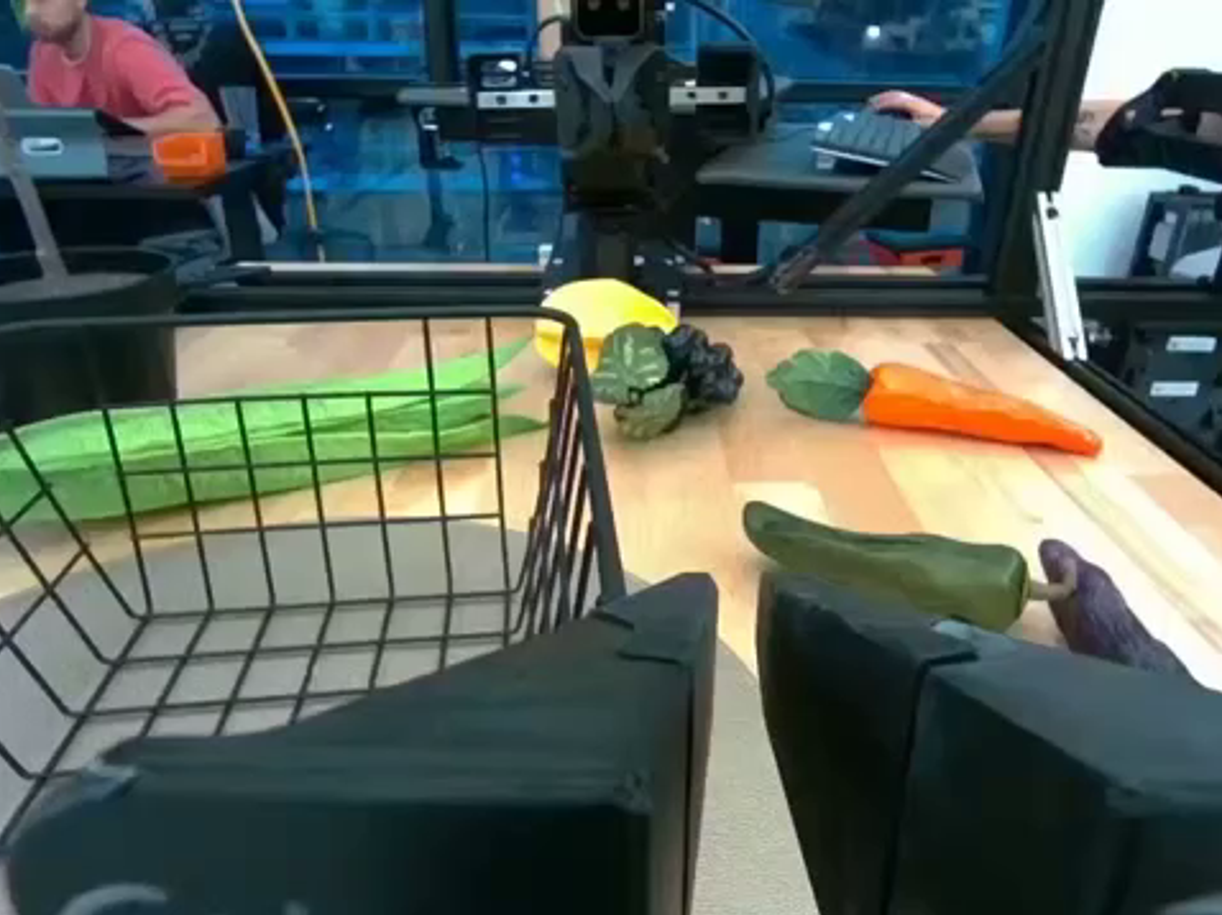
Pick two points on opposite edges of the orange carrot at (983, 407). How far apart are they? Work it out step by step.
True span ~ 13.4 cm
Opposite edges: (867, 391), (1066, 420)
Span in the image = sqrt((1066 - 867)**2 + (420 - 391)**2) = 201 px
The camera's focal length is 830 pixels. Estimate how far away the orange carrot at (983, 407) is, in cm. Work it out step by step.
Depth = focal length * true span / span in the image = 830 * 13.4 / 201 = 55.3 cm
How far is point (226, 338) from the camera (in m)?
0.695
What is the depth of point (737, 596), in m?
0.404
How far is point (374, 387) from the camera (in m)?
0.492
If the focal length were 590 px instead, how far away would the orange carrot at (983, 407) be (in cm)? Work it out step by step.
Depth = focal length * true span / span in the image = 590 * 13.4 / 201 = 39.3 cm
